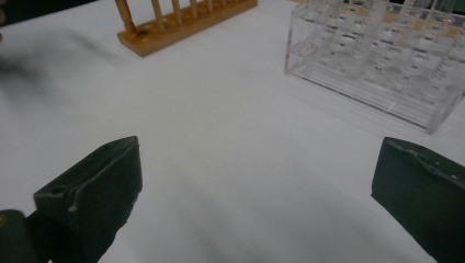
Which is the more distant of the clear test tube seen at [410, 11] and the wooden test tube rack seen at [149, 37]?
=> Between the clear test tube seen at [410, 11] and the wooden test tube rack seen at [149, 37], the one lying at greater depth is the wooden test tube rack.
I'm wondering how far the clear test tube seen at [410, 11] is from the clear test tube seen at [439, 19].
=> The straight-line distance between the clear test tube seen at [439, 19] and the clear test tube seen at [410, 11] is 2.3 cm.
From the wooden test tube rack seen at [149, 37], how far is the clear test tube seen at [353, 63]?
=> The wooden test tube rack seen at [149, 37] and the clear test tube seen at [353, 63] are 26.4 cm apart.
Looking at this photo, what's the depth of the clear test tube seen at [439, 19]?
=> The scene depth at the clear test tube seen at [439, 19] is 20.0 cm.
